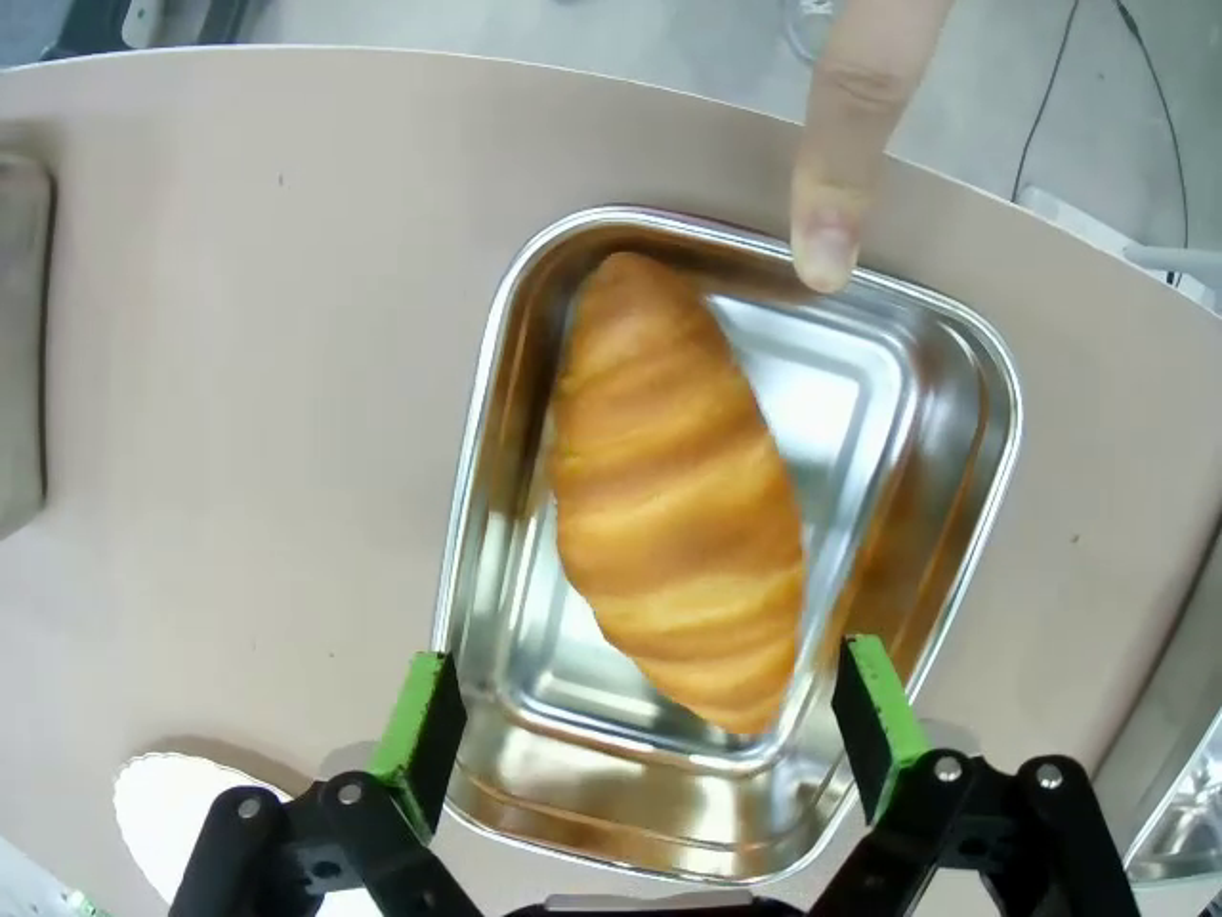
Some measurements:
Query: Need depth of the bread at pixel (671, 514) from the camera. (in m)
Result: approximately 0.166 m
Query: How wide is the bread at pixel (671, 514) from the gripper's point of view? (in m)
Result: approximately 0.060 m
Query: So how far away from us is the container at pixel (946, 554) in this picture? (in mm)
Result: approximately 164 mm
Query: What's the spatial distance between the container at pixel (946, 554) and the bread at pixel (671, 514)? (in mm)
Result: approximately 73 mm
